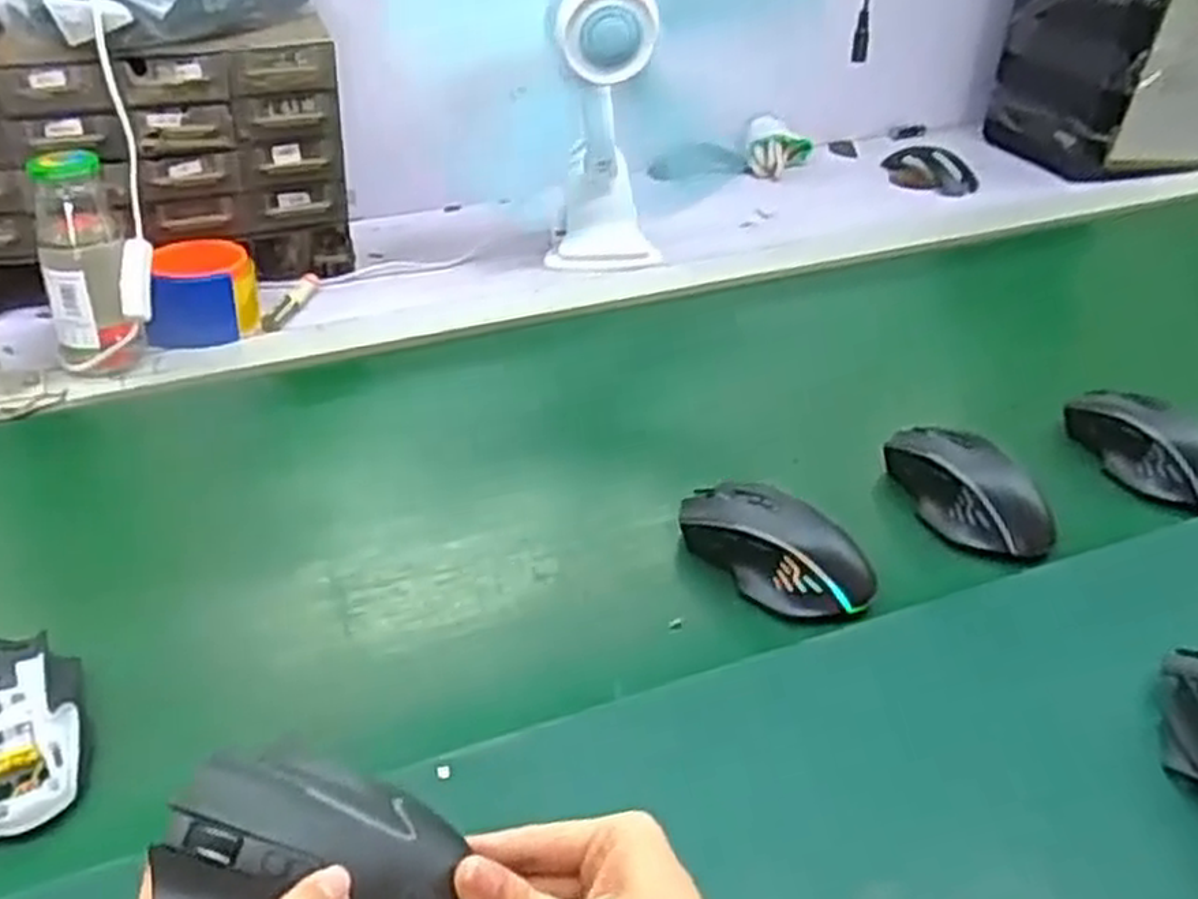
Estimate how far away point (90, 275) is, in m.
0.734
